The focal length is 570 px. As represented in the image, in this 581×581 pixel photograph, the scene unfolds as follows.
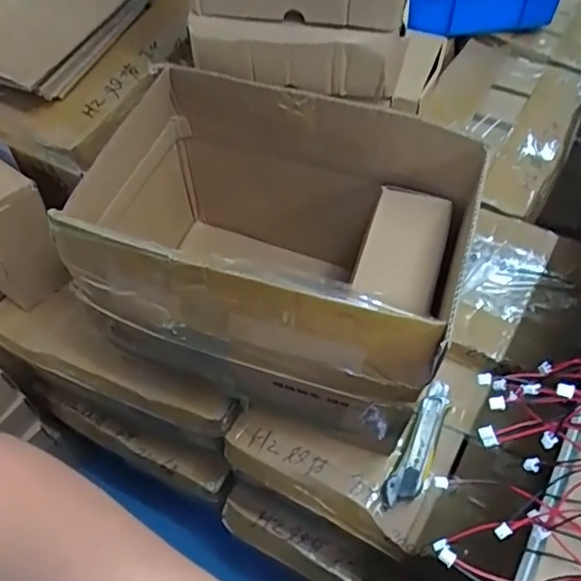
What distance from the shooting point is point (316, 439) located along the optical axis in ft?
2.133

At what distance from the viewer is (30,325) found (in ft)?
2.437

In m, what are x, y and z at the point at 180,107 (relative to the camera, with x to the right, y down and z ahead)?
(-0.120, -0.199, 0.631)

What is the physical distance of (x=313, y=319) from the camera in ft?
1.489

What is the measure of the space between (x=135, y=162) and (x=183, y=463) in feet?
1.431

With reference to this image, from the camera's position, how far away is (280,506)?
765 mm

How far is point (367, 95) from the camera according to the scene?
608 millimetres

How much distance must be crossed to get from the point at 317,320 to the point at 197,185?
0.375 m

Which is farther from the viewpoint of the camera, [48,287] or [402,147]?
[48,287]

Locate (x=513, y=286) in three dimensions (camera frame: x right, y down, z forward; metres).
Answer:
(0.284, -0.004, 0.737)

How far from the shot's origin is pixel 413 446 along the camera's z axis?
24.56 inches

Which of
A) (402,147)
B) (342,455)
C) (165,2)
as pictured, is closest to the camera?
(402,147)

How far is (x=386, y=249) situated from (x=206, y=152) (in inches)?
10.80

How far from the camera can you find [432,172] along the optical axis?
1.851 ft

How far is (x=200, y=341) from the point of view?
0.519 m

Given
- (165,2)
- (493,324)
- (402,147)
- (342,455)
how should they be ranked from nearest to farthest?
(402,147)
(342,455)
(493,324)
(165,2)

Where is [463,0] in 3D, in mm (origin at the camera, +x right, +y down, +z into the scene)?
(279, -469, 953)

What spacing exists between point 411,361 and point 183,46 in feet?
1.657

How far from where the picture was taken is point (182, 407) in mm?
676

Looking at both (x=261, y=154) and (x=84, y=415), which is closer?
(x=261, y=154)

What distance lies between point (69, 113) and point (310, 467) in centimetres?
48.3

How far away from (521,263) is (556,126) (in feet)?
0.917
